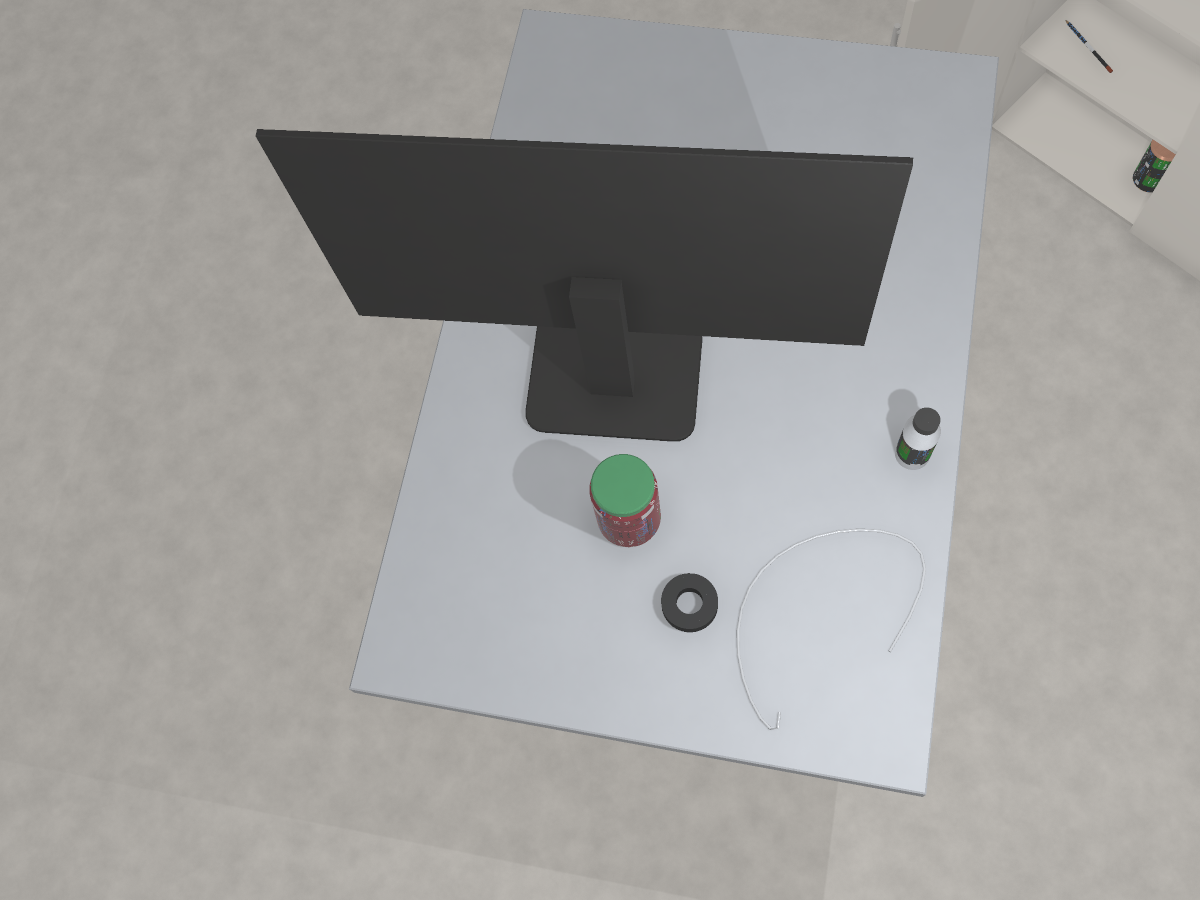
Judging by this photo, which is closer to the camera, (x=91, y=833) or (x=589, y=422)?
(x=589, y=422)

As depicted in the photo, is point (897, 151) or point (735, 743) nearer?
point (735, 743)

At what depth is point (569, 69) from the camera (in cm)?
181.5

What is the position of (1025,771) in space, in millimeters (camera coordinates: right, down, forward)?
(750, 566, 2208)

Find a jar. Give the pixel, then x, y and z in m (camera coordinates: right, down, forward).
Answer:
[625, 500], at (0.029, 0.058, 1.437)

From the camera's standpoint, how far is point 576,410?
5.298 feet

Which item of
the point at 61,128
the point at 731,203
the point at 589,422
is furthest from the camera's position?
the point at 61,128

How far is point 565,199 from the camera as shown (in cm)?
123.1

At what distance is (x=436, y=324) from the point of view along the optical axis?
8.577 ft

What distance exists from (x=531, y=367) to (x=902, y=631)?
575mm

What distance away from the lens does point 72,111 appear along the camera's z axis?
288.5 cm

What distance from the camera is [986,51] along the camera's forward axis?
2334 millimetres

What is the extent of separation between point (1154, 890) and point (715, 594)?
3.814 feet

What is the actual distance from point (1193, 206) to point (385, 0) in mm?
1812

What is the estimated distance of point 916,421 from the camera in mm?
1461

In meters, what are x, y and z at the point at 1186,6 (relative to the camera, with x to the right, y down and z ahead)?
(0.991, -0.750, 2.119)

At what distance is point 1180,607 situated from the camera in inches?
90.02

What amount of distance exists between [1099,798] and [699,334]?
126.8 centimetres

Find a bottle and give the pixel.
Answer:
(918, 439)
